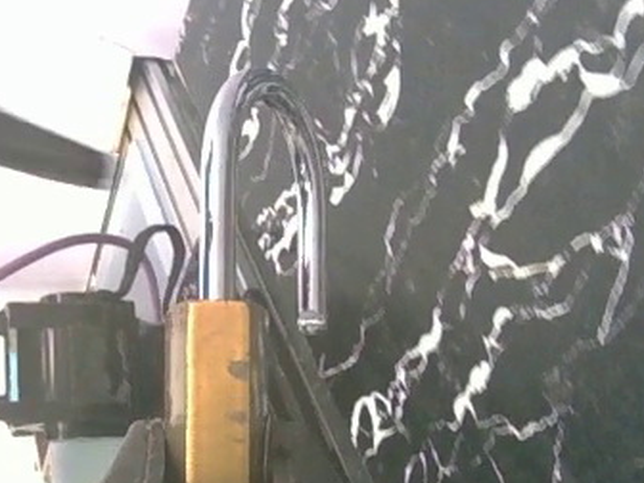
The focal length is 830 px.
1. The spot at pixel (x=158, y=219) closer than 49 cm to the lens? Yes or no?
no
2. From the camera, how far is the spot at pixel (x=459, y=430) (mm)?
roughly 338 mm
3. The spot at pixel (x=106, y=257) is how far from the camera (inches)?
roughly 30.5 in
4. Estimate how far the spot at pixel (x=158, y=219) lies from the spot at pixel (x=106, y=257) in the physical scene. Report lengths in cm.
roughly 13.3 cm
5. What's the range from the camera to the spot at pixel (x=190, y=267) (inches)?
roughly 23.7 in
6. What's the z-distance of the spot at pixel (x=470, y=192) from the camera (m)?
roughly 0.343 m
